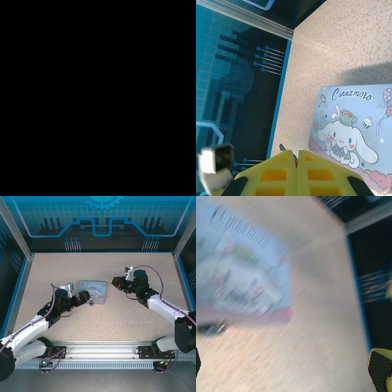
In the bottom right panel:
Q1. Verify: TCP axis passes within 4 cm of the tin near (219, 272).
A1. no

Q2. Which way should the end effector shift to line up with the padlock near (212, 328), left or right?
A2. Left, as far as I can tell.

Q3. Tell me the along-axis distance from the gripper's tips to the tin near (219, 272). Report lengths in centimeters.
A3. Estimated 9.5 cm.

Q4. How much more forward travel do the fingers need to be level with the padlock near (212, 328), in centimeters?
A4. About 9.8 cm along the axis.

